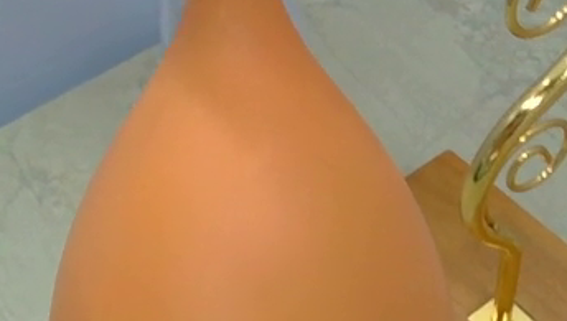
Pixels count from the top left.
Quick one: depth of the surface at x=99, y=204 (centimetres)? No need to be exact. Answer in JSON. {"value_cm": 10}
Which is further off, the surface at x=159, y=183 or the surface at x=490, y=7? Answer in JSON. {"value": "surface at x=490, y=7"}
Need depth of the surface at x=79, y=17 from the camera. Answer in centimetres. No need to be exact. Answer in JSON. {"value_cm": 57}
